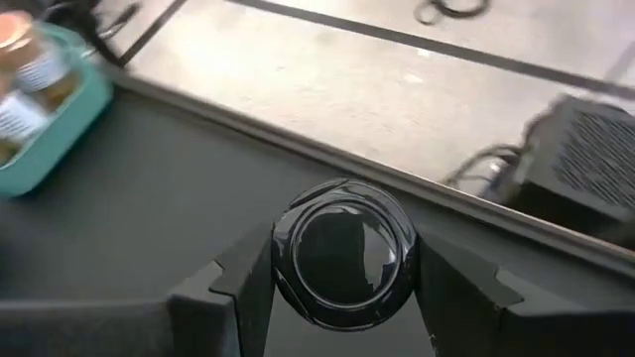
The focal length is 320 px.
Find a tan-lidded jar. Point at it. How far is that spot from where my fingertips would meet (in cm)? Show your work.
Where the fingertips would meet: at (349, 234), depth ≈ 10.9 cm
Tan-lidded jar: at (32, 59), depth ≈ 36.1 cm
Ahead = object depth - fingertip depth = 36.1 - 10.9 = 25.2 cm
Right of the fingertips ≈ -33.5 cm
Down from the fingertips ≈ -15.5 cm
Straight-line distance = √(ahead² + right² + down²) = √(25.2² + (-33.5)² + (-15.5)²) = 44.7 cm
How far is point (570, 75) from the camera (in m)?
1.34
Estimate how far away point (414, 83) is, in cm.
141.9
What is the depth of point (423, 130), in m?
1.31
